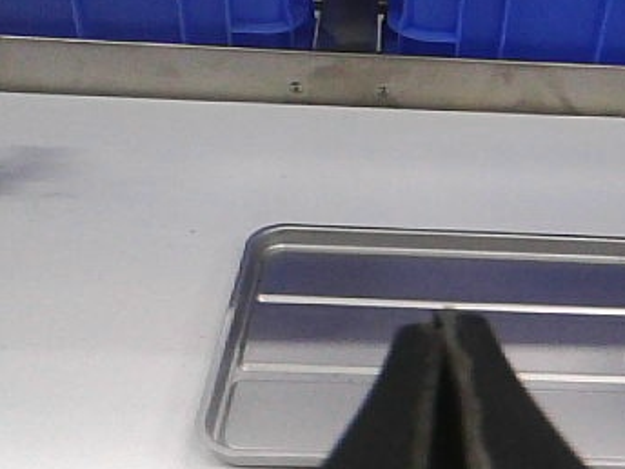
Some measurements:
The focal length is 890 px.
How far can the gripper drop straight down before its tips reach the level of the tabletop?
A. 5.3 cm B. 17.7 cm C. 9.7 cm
B.
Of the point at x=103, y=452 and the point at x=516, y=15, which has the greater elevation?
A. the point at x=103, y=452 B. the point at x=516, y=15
B.
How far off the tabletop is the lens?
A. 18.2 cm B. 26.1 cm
B.
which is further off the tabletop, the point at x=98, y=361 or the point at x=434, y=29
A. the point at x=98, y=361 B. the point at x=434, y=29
B.
